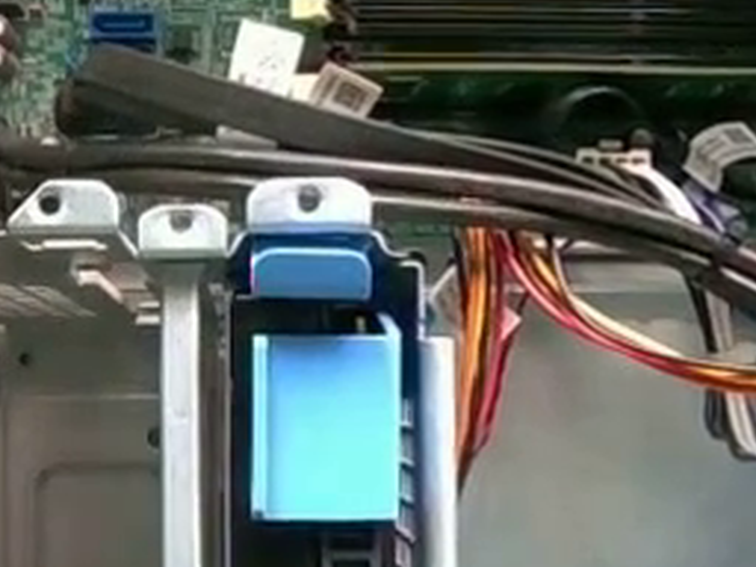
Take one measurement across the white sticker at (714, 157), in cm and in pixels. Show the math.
Actual span: about 1.8 cm
Edges: (688, 175), (751, 132)
Span in pixels = sqrt((751 - 688)^2 + (175 - 132)^2) = 76 px
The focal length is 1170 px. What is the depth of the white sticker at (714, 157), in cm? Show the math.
Distance = focal length * actual span / span in pixels = 1170 * 1.8 / 76 = 27.7 cm
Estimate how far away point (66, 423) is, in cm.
31.6
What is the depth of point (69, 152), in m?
0.252
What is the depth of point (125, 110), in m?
0.247
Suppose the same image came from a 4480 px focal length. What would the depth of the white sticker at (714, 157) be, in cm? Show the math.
Distance = focal length * actual span / span in pixels = 4480 * 1.8 / 76 = 106.1 cm
